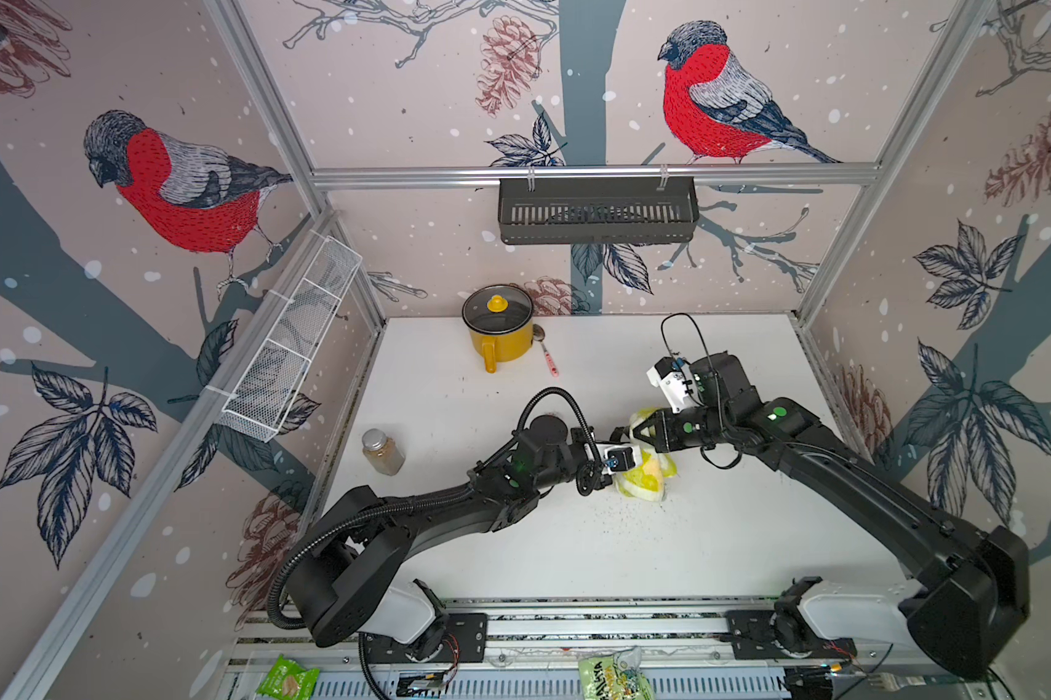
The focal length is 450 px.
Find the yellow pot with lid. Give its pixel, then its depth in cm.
(498, 318), 110.4 cm
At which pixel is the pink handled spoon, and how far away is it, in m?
(538, 333), 1.187 m
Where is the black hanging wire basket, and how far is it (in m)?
(598, 213), 1.062 m
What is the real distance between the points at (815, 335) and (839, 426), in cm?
31.9
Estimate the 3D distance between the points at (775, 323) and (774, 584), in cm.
68.0
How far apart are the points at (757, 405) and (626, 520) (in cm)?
39.6
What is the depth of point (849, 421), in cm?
107.7
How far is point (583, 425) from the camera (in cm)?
64.6
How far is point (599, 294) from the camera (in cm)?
122.9
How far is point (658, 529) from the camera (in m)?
0.873
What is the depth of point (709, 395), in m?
0.616
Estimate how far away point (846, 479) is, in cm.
48.6
